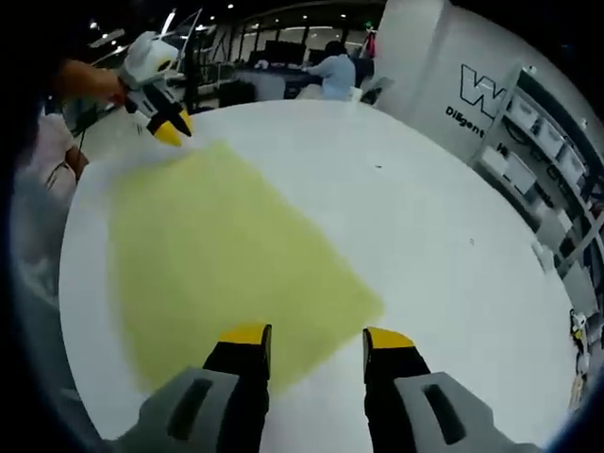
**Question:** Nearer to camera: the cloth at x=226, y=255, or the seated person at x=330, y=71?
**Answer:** the cloth

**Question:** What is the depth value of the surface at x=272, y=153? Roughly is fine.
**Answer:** 32 centimeters

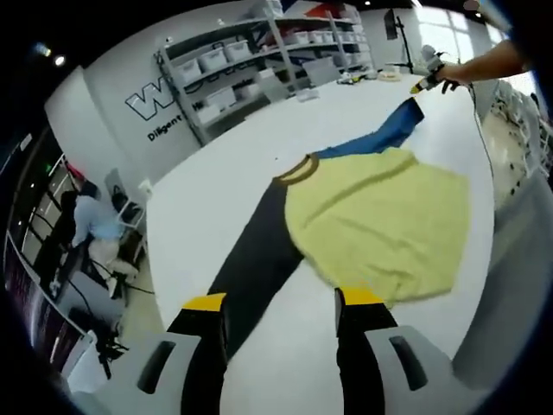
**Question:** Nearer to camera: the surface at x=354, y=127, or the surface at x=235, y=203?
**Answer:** the surface at x=235, y=203

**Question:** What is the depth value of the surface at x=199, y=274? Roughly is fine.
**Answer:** 32 centimeters

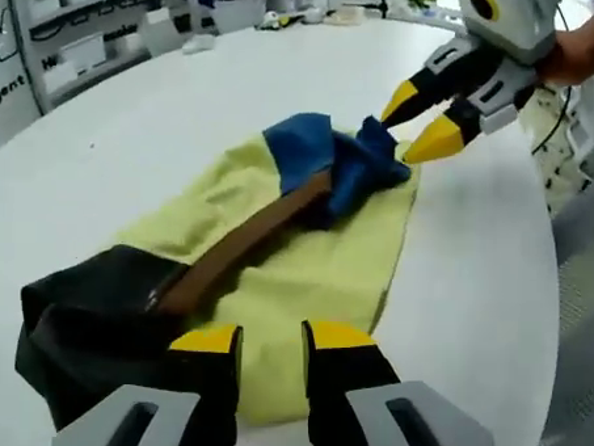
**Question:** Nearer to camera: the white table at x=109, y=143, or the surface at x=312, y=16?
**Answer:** the white table at x=109, y=143

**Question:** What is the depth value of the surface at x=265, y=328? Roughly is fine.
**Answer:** 15 centimeters

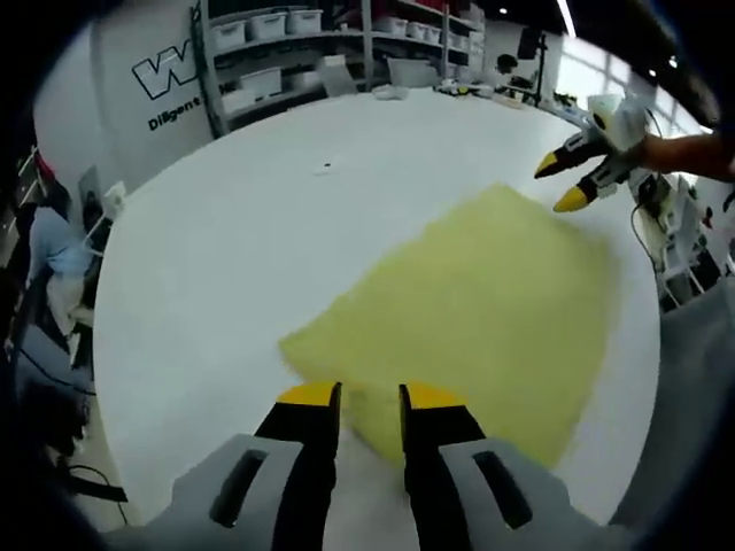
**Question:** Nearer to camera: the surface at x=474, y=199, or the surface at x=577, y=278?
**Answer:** the surface at x=577, y=278

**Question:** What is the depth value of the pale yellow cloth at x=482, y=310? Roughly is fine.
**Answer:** 19 centimeters

